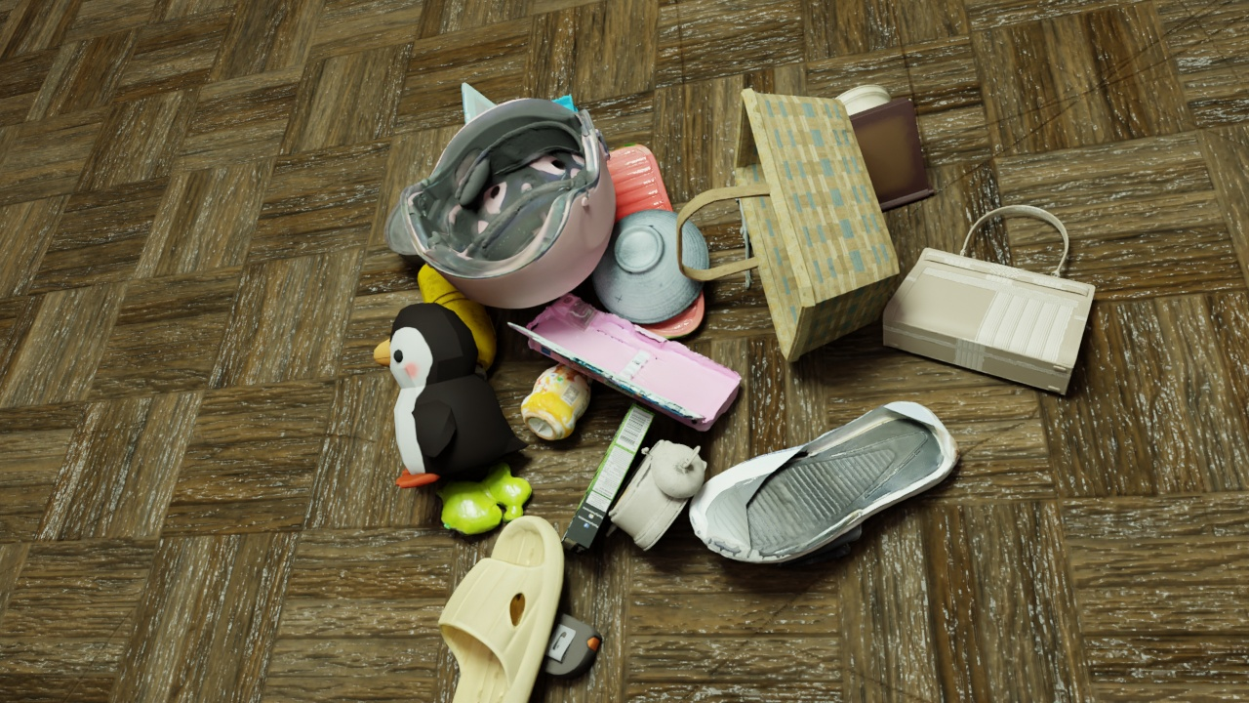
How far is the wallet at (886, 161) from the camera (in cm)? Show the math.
Edges: (880, 105), (913, 202)
Actual span across the line of sight: about 11.3 cm
Span in pixels = sqrt((913 - 880)^2 + (202 - 105)^2) = 102 px
Focal length: about 900 px
Depth = focal length * actual span / span in pixels = 900 * 11.3 / 102 = 99.7 cm
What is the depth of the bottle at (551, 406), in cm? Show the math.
Edges: (576, 371), (537, 436)
Actual span across the line of sight: about 8.3 cm
Span in pixels = sqrt((576 - 537)^2 + (436 - 371)^2) = 76 px
Depth = focal length * actual span / span in pixels = 900 * 8.3 / 76 = 98.3 cm
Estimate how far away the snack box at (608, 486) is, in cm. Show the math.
Edges: (643, 407), (573, 549)
Actual span across the line of sight: about 16.0 cm
Span in pixels = sqrt((643 - 573)^2 + (549 - 407)^2) = 158 px
Depth = focal length * actual span / span in pixels = 900 * 16.0 / 158 = 91.1 cm
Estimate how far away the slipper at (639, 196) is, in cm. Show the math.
Edges: (630, 145), (680, 337)
Actual span across the line of sight: about 23.2 cm
Span in pixels = sqrt((680 - 630)^2 + (337 - 145)^2) = 198 px
Depth = focal length * actual span / span in pixels = 900 * 23.2 / 198 = 105.5 cm
